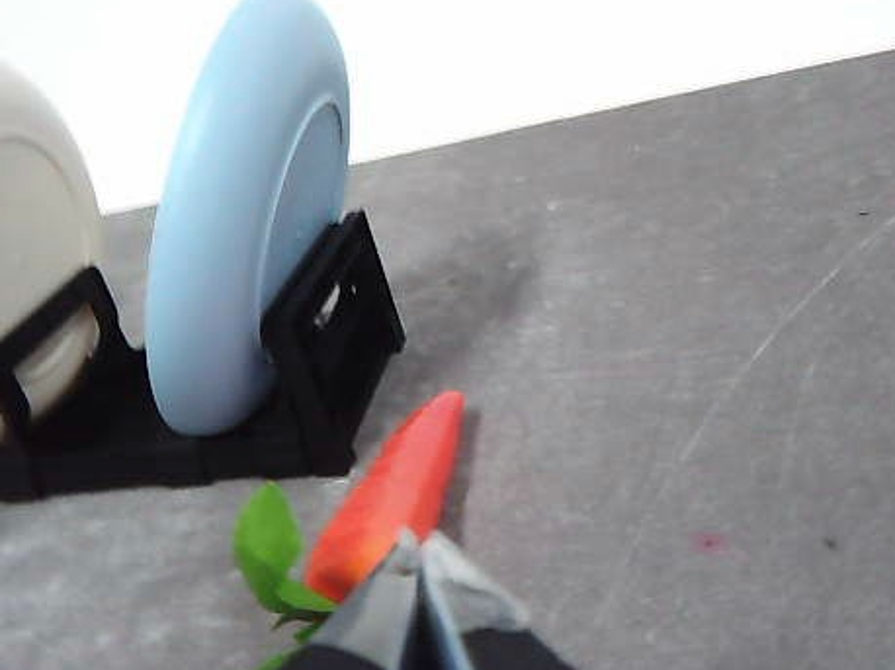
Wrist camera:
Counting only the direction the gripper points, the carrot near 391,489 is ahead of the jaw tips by 16.9 cm.
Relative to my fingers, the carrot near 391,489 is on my left.
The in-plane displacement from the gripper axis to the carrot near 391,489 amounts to 1.0 cm left and 7.6 cm down.
